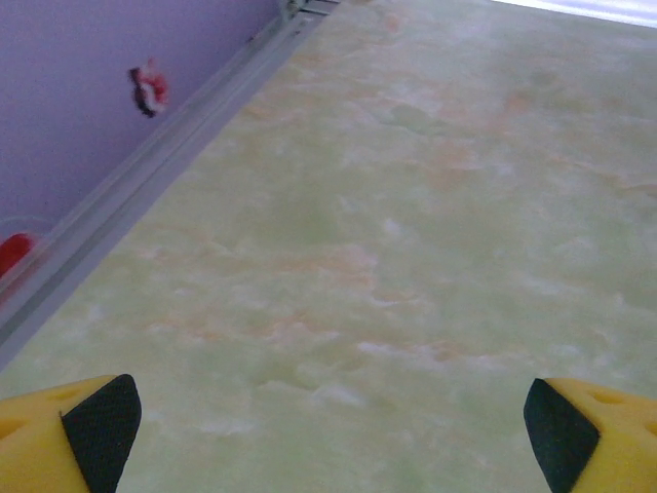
What's the range from the camera to point (419, 142), in inches? Just the number.
10.4
Camera-wise, point (94, 392) or point (153, 17), which is closer?
point (94, 392)
Could you estimate how far point (246, 220) is from the camera, in inches? Just the number.
8.8
depth of point (248, 324)
Give it in inches. Just the number.
7.4
Tell me the distance from the camera to point (147, 69). Give it in inches. Just the number.
12.0
Depth of point (198, 112) from the viewer, in inches? Just the number.
12.3
What is the Euclidean distance between point (94, 392) and point (246, 220), in inches? Just the number.
6.0
Tell me how far it is between point (248, 324) and point (198, 112). Give it in inches. Just the number.
7.8
